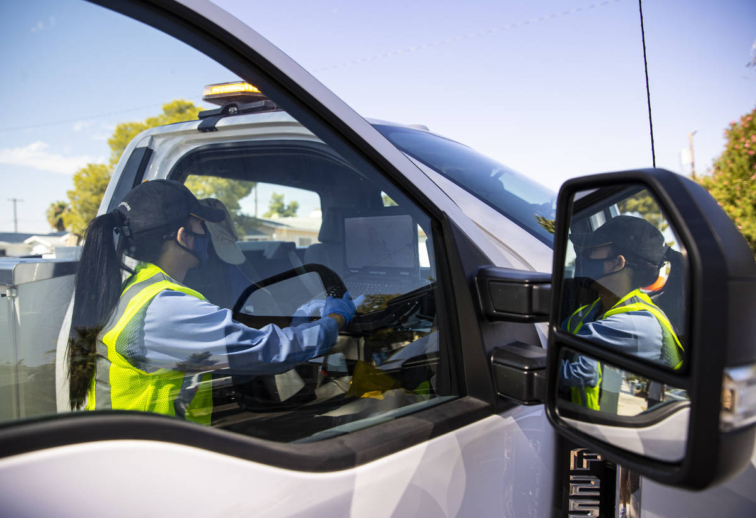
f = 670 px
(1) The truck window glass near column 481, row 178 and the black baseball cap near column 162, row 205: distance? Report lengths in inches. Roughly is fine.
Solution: 44
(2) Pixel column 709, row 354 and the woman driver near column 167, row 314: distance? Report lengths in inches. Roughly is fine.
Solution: 45
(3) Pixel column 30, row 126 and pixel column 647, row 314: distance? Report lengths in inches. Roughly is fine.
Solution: 51
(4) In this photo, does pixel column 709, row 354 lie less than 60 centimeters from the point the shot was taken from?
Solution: no
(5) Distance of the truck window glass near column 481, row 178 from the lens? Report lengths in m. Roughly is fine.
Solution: 2.32
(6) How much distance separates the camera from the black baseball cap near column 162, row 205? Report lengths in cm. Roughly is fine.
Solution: 170
